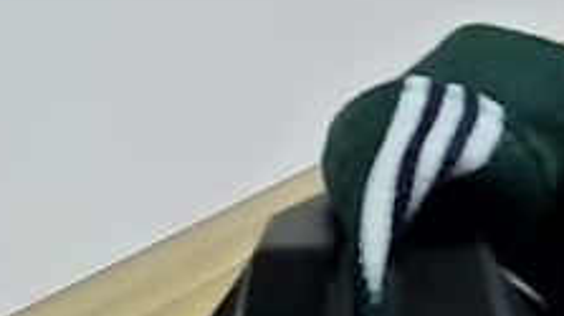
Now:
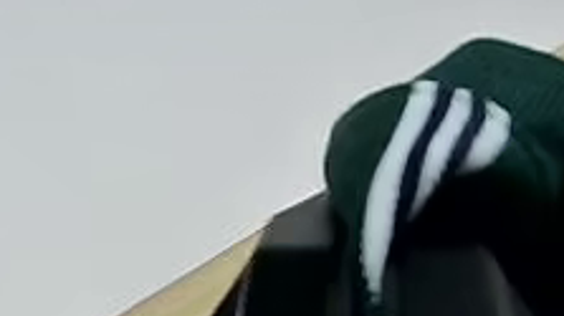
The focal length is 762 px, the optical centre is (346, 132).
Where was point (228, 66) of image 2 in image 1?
[281, 8]
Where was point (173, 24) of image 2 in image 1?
out of view
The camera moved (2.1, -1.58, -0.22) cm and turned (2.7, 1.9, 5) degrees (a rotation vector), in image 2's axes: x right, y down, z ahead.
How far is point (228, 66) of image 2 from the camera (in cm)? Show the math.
Same point in image 1: (281, 8)
Lens distortion: small
With the camera's turn undone = (281, 8) rotated by (-2.7, -1.9, -5) degrees = (247, 51)
Shift in x = 247 - 228 = 19 px
Pixels from centre = 247 - 346 = -99 px
Depth = (focal length * move right - pixels from centre * move ahead) / shift = (762 * 2.1 - (-99) * (-0.22)) / 19 = (1600.2 - 21.78) / 19 = 1578.42 / 19 = 83.1 cm
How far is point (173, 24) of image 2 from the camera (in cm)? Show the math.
Same point in image 1: out of view, so can't triangulate
Depth: about 80.2 cm
